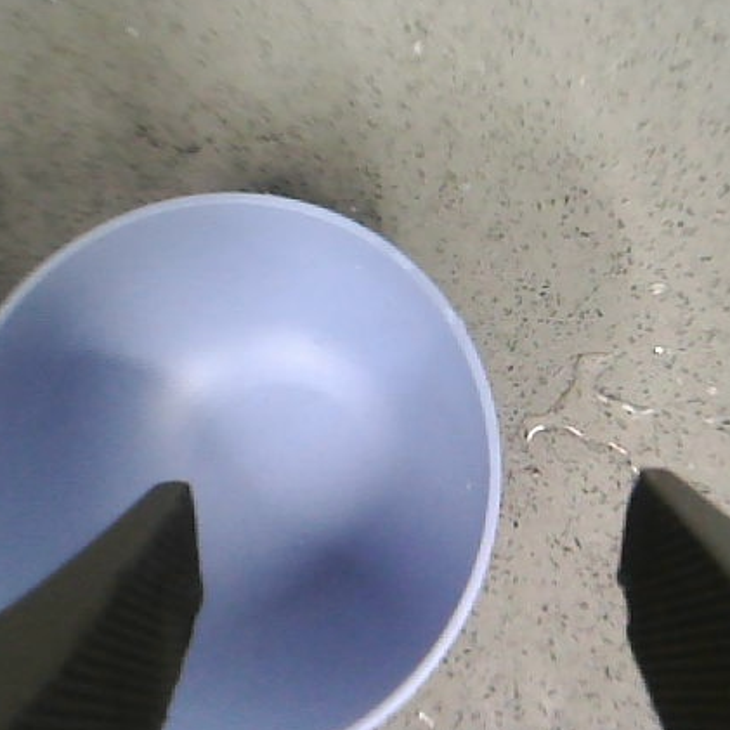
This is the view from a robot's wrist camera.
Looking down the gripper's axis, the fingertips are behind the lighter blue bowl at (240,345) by 16.8 cm.
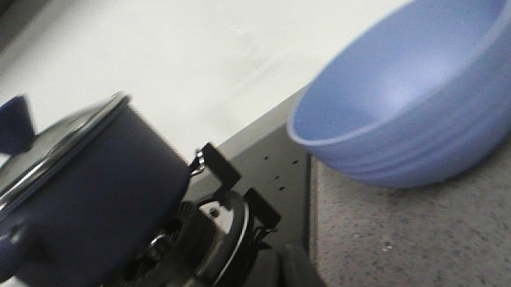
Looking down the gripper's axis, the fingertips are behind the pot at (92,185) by 16.9 cm.
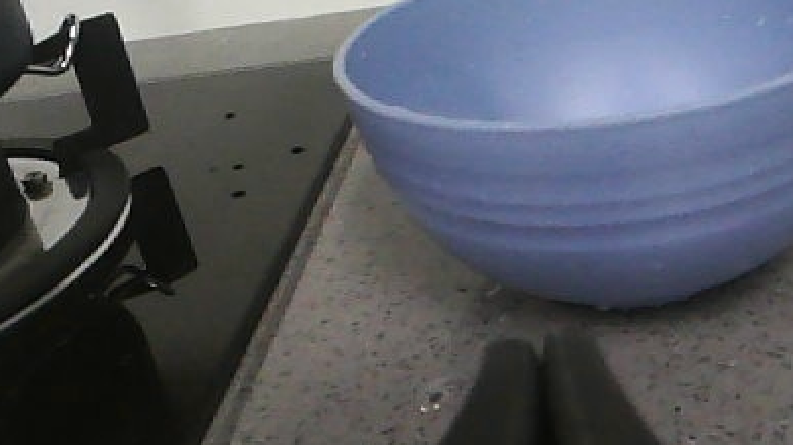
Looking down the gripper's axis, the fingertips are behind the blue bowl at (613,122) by 9.7 cm.
